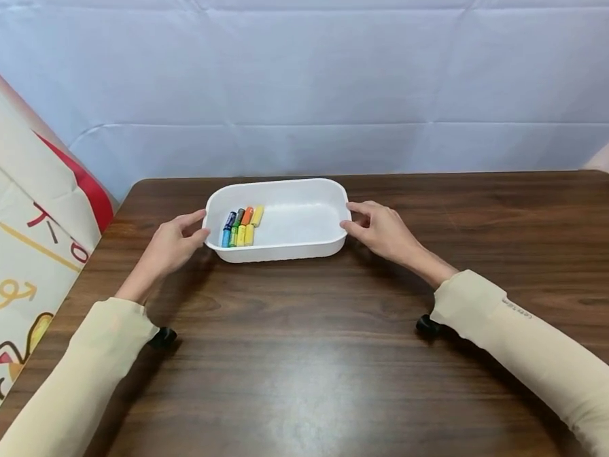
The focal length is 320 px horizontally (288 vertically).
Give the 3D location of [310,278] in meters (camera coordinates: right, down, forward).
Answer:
(0.010, 0.093, 0.541)

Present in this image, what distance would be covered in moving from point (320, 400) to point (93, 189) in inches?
22.17

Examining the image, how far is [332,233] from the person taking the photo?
0.58 meters

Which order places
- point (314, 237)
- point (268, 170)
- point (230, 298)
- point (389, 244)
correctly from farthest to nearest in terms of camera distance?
point (268, 170) → point (314, 237) → point (230, 298) → point (389, 244)

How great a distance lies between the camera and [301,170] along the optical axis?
692 millimetres

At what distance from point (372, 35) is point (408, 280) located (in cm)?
40.3

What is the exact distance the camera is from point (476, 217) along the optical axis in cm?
58.7

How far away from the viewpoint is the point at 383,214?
1.518 feet

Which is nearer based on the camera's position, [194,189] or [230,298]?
[230,298]

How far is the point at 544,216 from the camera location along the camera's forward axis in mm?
574

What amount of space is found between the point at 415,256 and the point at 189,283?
1.208 feet

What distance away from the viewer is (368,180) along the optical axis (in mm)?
709

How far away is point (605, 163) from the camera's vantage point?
23.94 inches

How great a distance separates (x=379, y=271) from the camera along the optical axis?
1.762ft

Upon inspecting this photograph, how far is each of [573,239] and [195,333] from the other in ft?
2.09

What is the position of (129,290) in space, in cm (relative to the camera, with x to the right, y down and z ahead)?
(-22.4, 8.9, 42.3)

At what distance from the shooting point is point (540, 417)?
0.38 m

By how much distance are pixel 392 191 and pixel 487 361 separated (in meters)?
0.37

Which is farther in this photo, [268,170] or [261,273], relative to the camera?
[268,170]

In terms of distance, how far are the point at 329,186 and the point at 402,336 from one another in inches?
13.00

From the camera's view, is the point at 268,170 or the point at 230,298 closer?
the point at 230,298

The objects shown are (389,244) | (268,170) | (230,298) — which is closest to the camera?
(389,244)

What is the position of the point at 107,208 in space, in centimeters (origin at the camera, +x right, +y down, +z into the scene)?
(-39.8, -4.5, 66.5)
